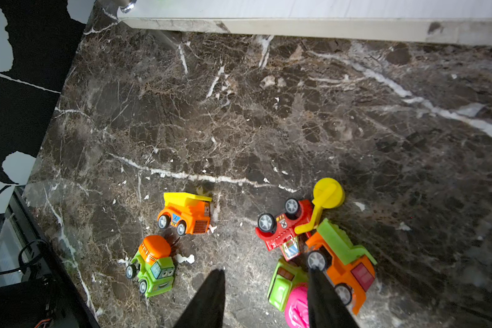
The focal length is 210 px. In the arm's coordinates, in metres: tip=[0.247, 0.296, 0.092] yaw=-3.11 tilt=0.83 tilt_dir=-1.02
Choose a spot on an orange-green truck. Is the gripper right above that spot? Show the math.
Orange-green truck: at (344, 257)
Going straight down, the gripper lands at: (304, 253)
Offset right in the image: about 0.028 m
Offset up in the image: about 0.001 m
Image right, in the arm's axes = (cos(yaw), sin(yaw)) = (cos(-3.11), sin(-3.11)) = (-1.000, -0.032)
Image up, in the arm's axes = (-sin(yaw), cos(yaw)) = (0.032, -1.000)
Move = offset right * image right + offset up * image up = 0.028 * (-1.000, -0.032) + 0.001 * (0.032, -1.000) = (-0.028, -0.002) m
Target = tip + move = (0.247, 0.296) + (-0.028, -0.002) = (0.219, 0.294) m
Distance to move = sqrt((-0.028)^2 + (-0.002)^2) = 0.028 m
Lined up (within 0.02 m)? 0.028 >= 0.02, so no
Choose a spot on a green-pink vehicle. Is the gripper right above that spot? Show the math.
Green-pink vehicle: at (285, 288)
Going straight down, the gripper lands at: (304, 253)
Offset right in the image: about -0.011 m
Offset up in the image: about -0.020 m
Image right, in the arm's axes = (cos(yaw), sin(yaw)) = (cos(-3.11), sin(-3.11)) = (-1.000, -0.032)
Image up, in the arm's axes = (-sin(yaw), cos(yaw)) = (0.032, -1.000)
Move = offset right * image right + offset up * image up = -0.011 * (-1.000, -0.032) + (-0.020) * (0.032, -1.000) = (0.010, 0.020) m
Target = tip + move = (0.247, 0.296) + (0.010, 0.020) = (0.257, 0.316) m
Distance to move = sqrt(0.010^2 + 0.020^2) = 0.022 m
Lined up (within 0.02 m)? 0.022 >= 0.02, so no
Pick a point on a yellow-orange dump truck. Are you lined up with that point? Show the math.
Yellow-orange dump truck: at (186, 214)
Going straight down, the gripper lands at: (304, 253)
Offset right in the image: about -0.109 m
Offset up in the image: about 0.024 m
Image right, in the arm's axes = (cos(yaw), sin(yaw)) = (cos(-3.11), sin(-3.11)) = (-1.000, -0.032)
Image up, in the arm's axes = (-sin(yaw), cos(yaw)) = (0.032, -1.000)
Move = offset right * image right + offset up * image up = -0.109 * (-1.000, -0.032) + 0.024 * (0.032, -1.000) = (0.110, -0.021) m
Target = tip + move = (0.247, 0.296) + (0.110, -0.021) = (0.357, 0.275) m
Distance to move = sqrt(0.110^2 + (-0.021)^2) = 0.112 m
Lined up (within 0.02 m)? 0.112 >= 0.02, so no
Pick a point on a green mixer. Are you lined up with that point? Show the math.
Green mixer: at (154, 268)
Going straight down, the gripper lands at: (304, 253)
Offset right in the image: about -0.150 m
Offset up in the image: about -0.024 m
Image right, in the arm's axes = (cos(yaw), sin(yaw)) = (cos(-3.11), sin(-3.11)) = (-1.000, -0.032)
Image up, in the arm's axes = (-sin(yaw), cos(yaw)) = (0.032, -1.000)
Move = offset right * image right + offset up * image up = -0.150 * (-1.000, -0.032) + (-0.024) * (0.032, -1.000) = (0.149, 0.029) m
Target = tip + move = (0.247, 0.296) + (0.149, 0.029) = (0.396, 0.325) m
Distance to move = sqrt(0.149^2 + 0.029^2) = 0.152 m
Lined up (within 0.02 m)? 0.152 >= 0.02, so no
